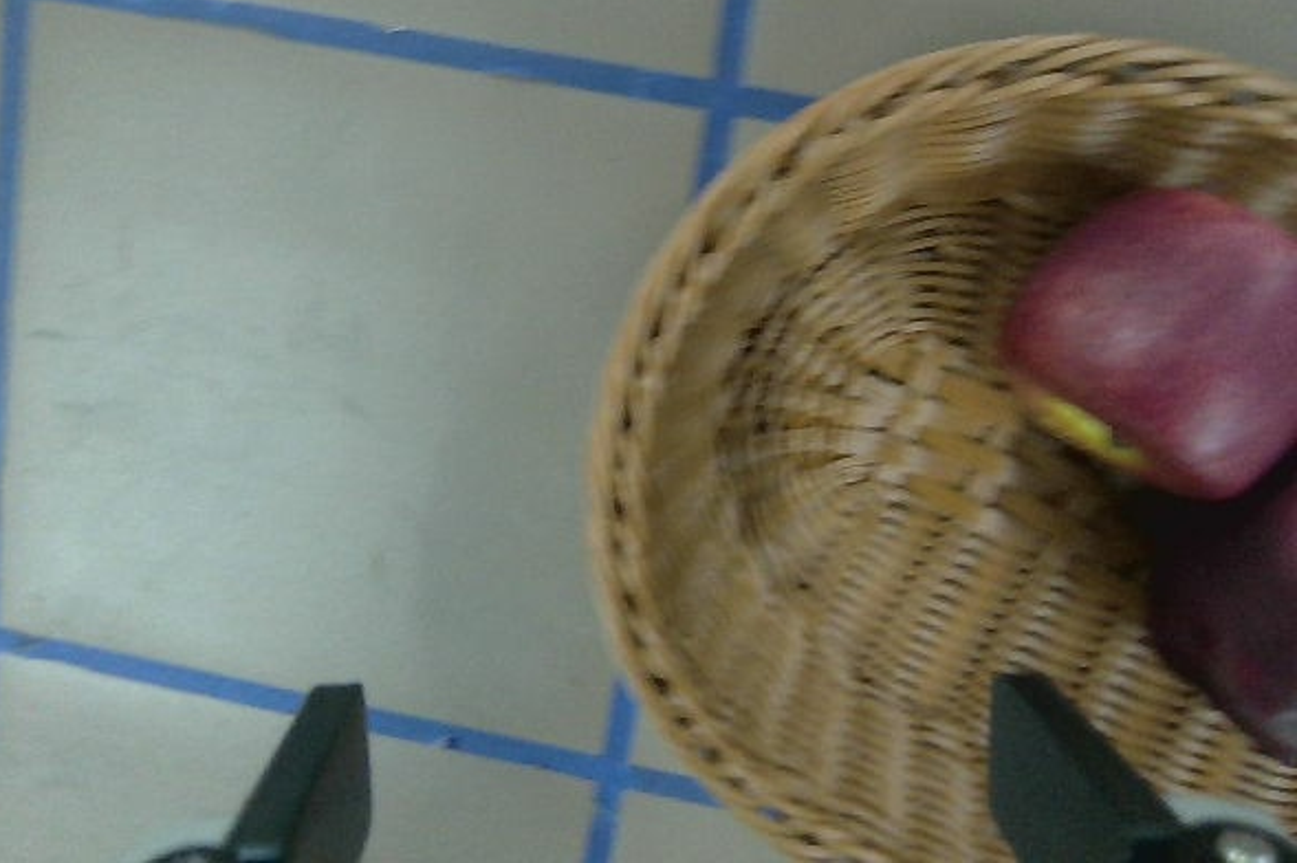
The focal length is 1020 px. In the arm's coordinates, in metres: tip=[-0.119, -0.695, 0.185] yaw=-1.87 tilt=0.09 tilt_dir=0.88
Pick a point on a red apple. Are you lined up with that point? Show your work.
Red apple: at (1148, 346)
Going straight down, the gripper lands at: (681, 485)
Gap right in the picture ≈ 0.117 m
Gap up in the picture ≈ 0.044 m
Picture right, in the arm's axes = (cos(yaw), sin(yaw)) = (cos(-1.87), sin(-1.87)) = (-0.295, -0.956)
Picture up, in the arm's axes = (-sin(yaw), cos(yaw)) = (0.956, -0.295)
Move = gap right × picture right + gap up × picture up = 0.117 × (-0.295, -0.956) + 0.044 × (0.956, -0.295) = (0.008, -0.125) m
Target = tip + move = (-0.119, -0.695) + (0.008, -0.125) = (-0.111, -0.820) m
Length of the move = √(0.008² + (-0.125)²) = 0.125 m
Lined up (within 0.02 m)? 0.125 ≥ 0.02, so no
